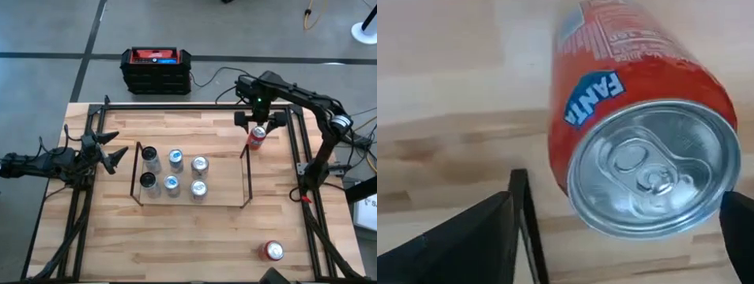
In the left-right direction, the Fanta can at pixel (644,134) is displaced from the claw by 7 mm right.
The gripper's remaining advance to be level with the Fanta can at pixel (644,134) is 12 mm.
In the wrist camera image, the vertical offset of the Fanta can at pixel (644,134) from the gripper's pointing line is 23 mm up.
